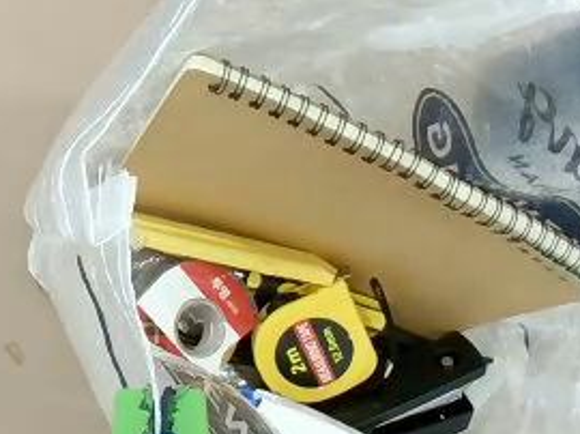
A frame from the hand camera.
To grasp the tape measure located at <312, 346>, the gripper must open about 52 millimetres.
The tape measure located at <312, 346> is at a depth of 342 millimetres.
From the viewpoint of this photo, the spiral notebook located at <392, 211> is 275 millimetres away.
